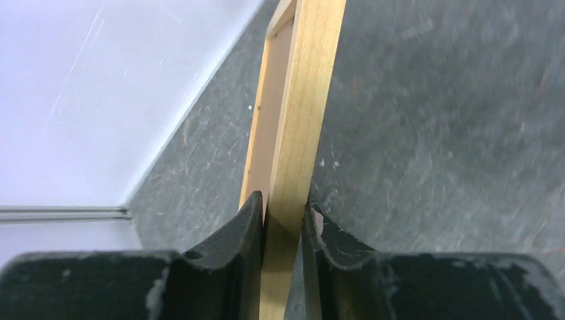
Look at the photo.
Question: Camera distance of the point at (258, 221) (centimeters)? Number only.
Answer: 10.5

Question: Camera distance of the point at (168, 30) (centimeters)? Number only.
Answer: 57.1

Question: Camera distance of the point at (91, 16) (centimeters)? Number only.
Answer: 48.9

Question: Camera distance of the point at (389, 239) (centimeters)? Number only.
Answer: 39.0

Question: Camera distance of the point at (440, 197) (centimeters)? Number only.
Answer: 36.2

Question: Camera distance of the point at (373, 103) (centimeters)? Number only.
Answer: 42.9

